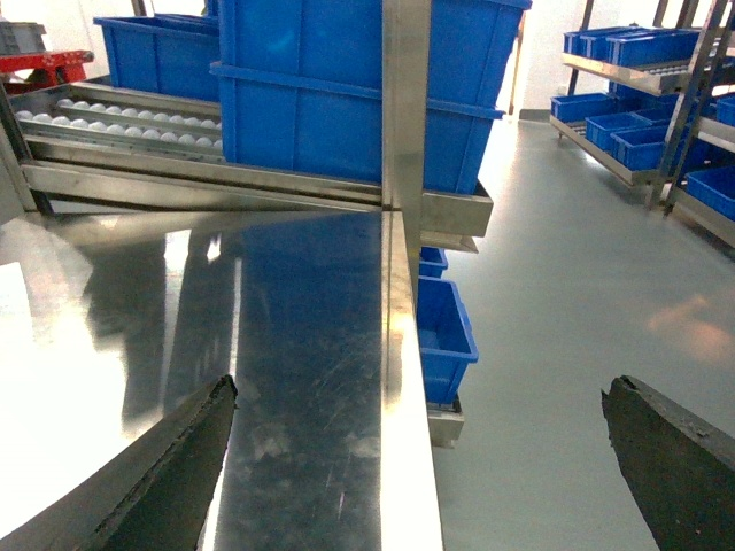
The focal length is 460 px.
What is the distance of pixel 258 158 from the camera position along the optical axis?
2.673ft

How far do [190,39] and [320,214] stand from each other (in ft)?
2.388

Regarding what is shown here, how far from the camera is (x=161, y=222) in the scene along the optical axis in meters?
0.714

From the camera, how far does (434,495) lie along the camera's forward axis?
30.5cm

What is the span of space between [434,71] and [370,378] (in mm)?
542

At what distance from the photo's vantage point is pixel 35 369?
1.361ft

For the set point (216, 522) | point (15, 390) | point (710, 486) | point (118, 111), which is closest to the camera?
point (710, 486)

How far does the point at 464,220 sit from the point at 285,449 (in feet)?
1.912

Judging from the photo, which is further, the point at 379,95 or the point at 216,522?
the point at 379,95

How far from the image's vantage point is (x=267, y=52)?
2.380ft

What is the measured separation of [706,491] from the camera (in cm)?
7.2

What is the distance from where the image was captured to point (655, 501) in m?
0.084

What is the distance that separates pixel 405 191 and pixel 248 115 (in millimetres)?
302

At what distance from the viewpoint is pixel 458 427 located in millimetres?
1098

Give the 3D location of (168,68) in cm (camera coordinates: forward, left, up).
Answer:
(115.5, 53.0, 55.5)

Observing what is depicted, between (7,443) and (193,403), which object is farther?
(7,443)

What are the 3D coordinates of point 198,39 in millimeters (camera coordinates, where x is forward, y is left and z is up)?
(1127, 443, 613)
